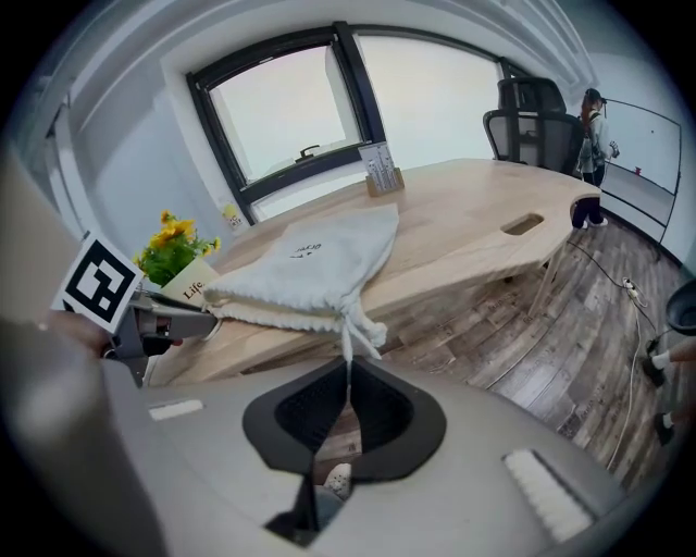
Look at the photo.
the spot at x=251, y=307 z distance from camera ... 170 millimetres
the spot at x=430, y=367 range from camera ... 675 millimetres
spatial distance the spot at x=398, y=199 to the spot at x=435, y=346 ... 726 millimetres
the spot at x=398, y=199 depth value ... 366 millimetres
